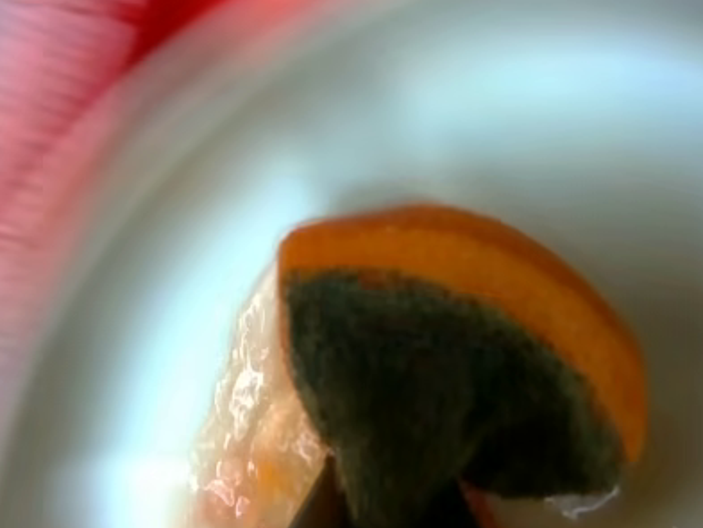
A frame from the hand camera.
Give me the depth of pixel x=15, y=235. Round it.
0.09 metres

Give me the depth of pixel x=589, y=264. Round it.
0.10 metres

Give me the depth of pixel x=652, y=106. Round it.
0.09 metres

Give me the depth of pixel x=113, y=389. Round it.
0.10 metres

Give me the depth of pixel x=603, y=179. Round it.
0.09 metres

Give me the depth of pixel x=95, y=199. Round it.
0.09 metres

